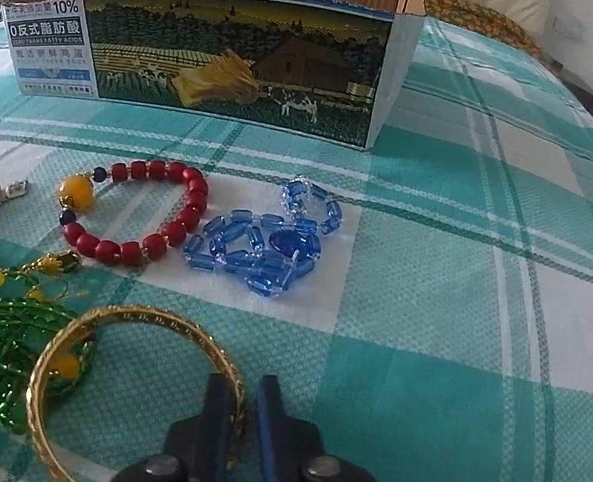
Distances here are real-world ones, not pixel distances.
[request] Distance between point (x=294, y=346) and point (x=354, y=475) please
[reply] Roughly 7 centimetres.
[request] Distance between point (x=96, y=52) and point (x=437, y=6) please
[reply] Roughly 208 centimetres.
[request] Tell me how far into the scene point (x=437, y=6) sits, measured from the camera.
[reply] Roughly 176 centimetres.
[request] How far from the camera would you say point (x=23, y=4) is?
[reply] Roughly 20 centimetres.
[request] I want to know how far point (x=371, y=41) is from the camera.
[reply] Roughly 19 centimetres.
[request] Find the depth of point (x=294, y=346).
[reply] Roughly 14 centimetres.
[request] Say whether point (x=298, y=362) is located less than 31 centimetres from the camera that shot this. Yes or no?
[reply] Yes.
